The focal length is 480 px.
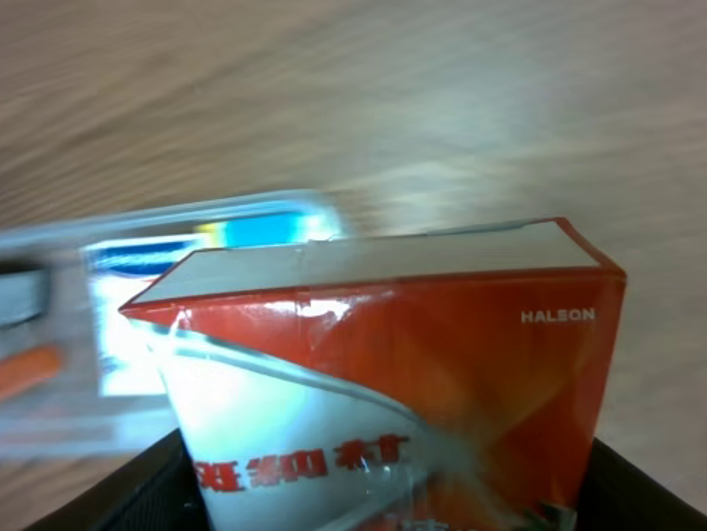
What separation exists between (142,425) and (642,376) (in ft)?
1.233

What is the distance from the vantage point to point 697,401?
11.64 inches

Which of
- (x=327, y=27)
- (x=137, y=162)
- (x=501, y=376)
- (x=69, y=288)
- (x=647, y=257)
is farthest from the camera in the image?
(x=69, y=288)

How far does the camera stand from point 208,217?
35.9cm

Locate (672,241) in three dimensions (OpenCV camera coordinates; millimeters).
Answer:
(201, -15, 289)

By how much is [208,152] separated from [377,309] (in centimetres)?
32.3

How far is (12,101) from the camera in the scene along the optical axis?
0.389 m

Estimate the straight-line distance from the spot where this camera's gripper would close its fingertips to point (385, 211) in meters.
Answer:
0.246

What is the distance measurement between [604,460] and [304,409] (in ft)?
0.147

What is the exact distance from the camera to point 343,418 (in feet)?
0.228

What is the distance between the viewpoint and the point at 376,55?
1.047 ft

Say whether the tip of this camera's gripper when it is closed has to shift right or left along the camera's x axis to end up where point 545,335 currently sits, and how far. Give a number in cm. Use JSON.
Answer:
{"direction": "right", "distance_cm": 2.2}

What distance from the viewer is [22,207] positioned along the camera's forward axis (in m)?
0.398

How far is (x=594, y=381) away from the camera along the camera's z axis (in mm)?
65

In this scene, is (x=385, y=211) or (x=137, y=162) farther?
(x=137, y=162)

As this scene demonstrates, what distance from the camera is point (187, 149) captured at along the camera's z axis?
0.359m

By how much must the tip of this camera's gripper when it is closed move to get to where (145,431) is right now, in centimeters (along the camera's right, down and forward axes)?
(-17.3, 10.0, 29.9)

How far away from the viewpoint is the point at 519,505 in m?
0.071

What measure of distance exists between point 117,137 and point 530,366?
15.16 inches

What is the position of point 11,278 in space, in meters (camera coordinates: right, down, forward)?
(-0.248, 0.009, 0.356)

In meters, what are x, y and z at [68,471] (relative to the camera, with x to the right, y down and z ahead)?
(-0.242, 0.175, 0.416)

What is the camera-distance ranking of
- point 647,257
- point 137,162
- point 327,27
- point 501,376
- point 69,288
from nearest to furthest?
1. point 501,376
2. point 647,257
3. point 327,27
4. point 137,162
5. point 69,288

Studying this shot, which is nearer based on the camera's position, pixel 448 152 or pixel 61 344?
pixel 448 152

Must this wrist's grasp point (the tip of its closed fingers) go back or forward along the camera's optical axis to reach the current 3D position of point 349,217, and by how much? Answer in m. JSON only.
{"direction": "forward", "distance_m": 0.241}

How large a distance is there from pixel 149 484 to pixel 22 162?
41.8 cm

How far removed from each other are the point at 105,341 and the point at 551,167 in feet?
1.189
